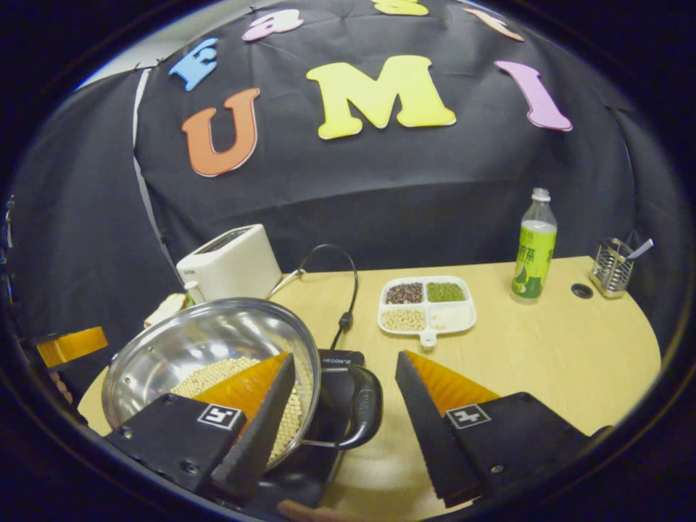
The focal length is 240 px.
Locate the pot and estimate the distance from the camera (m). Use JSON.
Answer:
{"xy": [196, 344], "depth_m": 0.200}

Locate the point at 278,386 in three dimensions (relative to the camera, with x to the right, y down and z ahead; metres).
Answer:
(-0.035, 0.072, 0.099)

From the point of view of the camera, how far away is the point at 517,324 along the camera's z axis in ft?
0.924

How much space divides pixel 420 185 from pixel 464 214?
5.50 inches

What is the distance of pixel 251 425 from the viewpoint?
62mm

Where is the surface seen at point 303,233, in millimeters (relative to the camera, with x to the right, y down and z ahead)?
(-126, -90, 650)

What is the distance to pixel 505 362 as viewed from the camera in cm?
22.6

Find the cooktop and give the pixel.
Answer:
[338,360]

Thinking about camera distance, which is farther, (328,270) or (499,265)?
(328,270)

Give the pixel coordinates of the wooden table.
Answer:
[552,355]

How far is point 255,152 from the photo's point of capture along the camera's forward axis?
56.5 centimetres

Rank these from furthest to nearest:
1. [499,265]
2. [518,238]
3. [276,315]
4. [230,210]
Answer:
1. [230,210]
2. [518,238]
3. [499,265]
4. [276,315]

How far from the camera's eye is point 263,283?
48.2 centimetres

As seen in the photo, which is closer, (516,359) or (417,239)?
(516,359)

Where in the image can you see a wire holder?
(611,264)

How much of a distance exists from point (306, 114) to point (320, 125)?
0.192 feet

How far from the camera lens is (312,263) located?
26.87 inches

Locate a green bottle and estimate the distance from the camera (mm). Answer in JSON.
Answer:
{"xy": [533, 250], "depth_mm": 272}

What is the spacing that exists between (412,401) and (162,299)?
811 millimetres

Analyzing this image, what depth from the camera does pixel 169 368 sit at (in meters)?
0.169

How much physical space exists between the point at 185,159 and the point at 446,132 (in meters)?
0.776

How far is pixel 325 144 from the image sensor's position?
0.540m
